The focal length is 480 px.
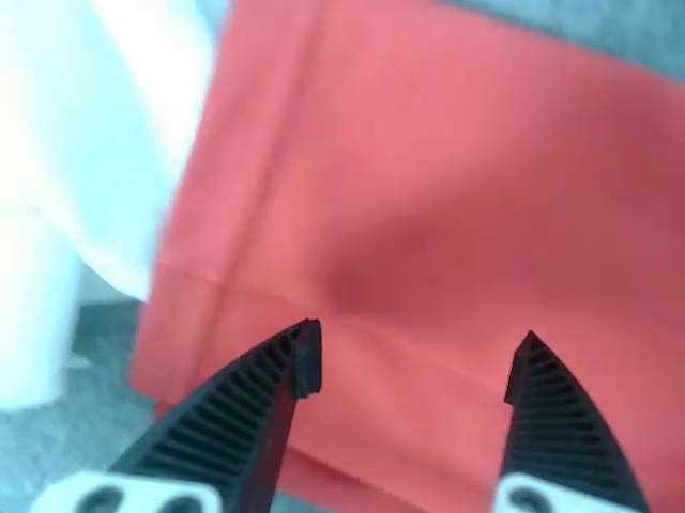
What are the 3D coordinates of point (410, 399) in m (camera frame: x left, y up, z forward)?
(-0.019, -0.046, 0.156)

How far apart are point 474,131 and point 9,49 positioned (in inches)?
4.36

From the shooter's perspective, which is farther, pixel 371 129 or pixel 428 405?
pixel 428 405

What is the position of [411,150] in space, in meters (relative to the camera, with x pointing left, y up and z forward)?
(-0.016, 0.030, 0.133)

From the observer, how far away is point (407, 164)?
134 mm

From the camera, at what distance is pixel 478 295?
144 mm

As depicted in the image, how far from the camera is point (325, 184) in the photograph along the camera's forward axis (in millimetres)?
137

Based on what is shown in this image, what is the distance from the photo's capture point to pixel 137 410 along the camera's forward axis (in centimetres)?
16.8

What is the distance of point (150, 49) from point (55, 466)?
0.510ft

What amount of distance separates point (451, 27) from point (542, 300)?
0.08 metres

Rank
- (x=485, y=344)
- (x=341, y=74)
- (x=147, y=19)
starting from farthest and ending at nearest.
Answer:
(x=485, y=344) > (x=341, y=74) > (x=147, y=19)

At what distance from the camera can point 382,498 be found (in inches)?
6.57

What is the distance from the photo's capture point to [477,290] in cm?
14.4

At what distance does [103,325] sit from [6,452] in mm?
74

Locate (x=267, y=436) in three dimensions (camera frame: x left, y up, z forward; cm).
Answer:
(1.6, -3.5, 9.3)

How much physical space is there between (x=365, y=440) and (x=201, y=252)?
8.2 cm

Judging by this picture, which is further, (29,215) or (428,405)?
(428,405)

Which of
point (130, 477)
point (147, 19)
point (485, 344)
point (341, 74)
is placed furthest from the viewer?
point (485, 344)

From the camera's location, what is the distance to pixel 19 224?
4.55 inches

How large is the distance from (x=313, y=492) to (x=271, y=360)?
0.259 ft

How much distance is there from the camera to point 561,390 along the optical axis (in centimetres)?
10.0

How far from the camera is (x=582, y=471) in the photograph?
0.08 meters

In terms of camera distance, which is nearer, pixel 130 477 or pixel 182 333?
pixel 130 477
